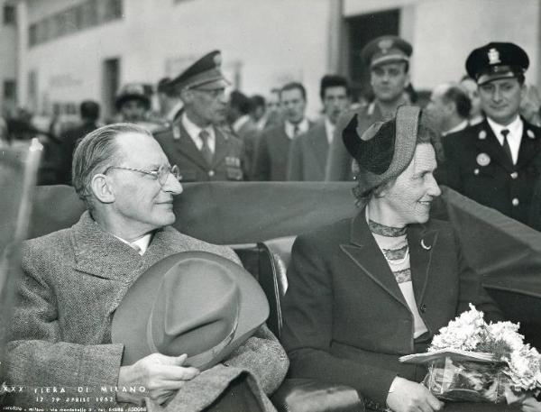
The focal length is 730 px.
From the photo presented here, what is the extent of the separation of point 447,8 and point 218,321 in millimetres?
6530

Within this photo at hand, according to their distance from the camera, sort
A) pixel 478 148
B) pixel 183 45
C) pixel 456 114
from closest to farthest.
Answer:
1. pixel 478 148
2. pixel 456 114
3. pixel 183 45

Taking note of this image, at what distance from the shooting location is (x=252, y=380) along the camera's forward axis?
2.19 metres

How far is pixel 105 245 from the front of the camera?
262 centimetres

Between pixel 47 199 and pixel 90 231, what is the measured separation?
1.65 ft

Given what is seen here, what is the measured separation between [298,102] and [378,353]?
4763 millimetres

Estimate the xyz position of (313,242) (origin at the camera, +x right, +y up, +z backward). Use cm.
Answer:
(16, -14, -281)

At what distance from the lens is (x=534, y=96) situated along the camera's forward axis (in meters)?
6.03

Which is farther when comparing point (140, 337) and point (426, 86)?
point (426, 86)

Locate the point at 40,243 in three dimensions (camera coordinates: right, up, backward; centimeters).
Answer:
(-82, -13, -261)

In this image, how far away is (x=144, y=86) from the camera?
7.51 m

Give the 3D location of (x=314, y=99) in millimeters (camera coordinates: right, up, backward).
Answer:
(615, 1496, -10320)

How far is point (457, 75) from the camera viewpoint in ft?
25.8

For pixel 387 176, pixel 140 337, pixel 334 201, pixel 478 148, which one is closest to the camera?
pixel 140 337

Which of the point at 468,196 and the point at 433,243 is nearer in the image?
the point at 433,243

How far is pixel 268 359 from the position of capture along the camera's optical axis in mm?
2471

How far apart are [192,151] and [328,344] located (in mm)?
2386

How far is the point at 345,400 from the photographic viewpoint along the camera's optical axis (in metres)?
2.36

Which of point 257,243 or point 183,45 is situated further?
point 183,45

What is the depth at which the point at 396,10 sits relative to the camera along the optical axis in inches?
342

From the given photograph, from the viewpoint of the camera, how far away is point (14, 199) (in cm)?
154

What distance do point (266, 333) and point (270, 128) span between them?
15.2 feet

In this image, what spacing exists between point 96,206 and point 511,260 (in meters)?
1.69
